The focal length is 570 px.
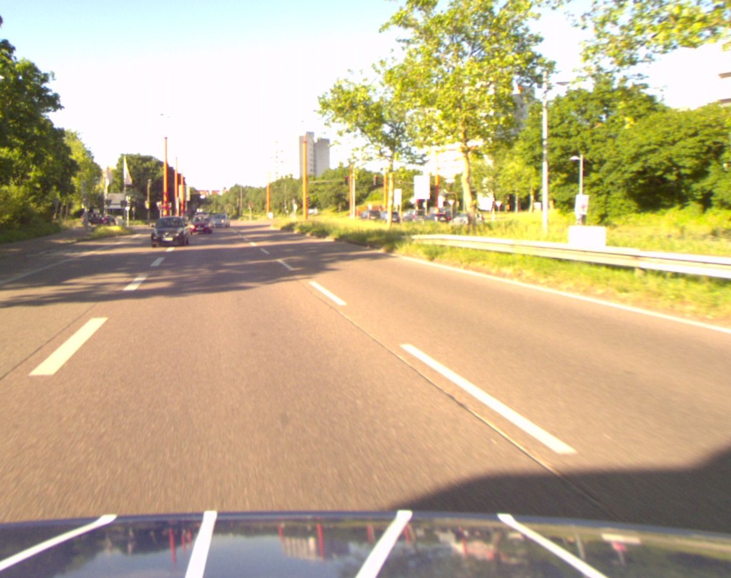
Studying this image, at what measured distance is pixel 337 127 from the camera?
120 ft

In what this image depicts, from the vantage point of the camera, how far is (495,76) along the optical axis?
22332 mm

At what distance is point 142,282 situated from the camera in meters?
13.5

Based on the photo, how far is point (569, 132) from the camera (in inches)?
2187

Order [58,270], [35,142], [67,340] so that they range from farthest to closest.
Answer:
[35,142]
[58,270]
[67,340]

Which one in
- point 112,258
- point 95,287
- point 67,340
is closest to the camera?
point 67,340

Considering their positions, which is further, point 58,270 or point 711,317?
point 58,270

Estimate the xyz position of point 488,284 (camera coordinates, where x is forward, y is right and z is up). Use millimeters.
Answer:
(13075, 2305, 147)

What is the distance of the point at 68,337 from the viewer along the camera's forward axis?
7436mm

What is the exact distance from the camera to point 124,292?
1174cm

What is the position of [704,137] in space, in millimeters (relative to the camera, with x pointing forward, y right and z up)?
(44603, 21318, 10372)

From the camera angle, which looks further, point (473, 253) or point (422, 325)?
point (473, 253)

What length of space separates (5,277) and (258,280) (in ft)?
25.0

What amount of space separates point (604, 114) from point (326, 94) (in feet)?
112

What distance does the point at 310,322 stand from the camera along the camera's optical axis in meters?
8.83

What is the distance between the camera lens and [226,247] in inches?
975

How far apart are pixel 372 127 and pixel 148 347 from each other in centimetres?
2724

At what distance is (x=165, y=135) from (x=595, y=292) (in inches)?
2224

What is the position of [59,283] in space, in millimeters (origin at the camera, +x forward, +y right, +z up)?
(13211, -7749, 47)

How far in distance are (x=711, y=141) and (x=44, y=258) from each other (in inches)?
1679

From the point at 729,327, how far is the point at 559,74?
694 inches

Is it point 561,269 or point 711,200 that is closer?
point 561,269

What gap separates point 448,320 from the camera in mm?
9231
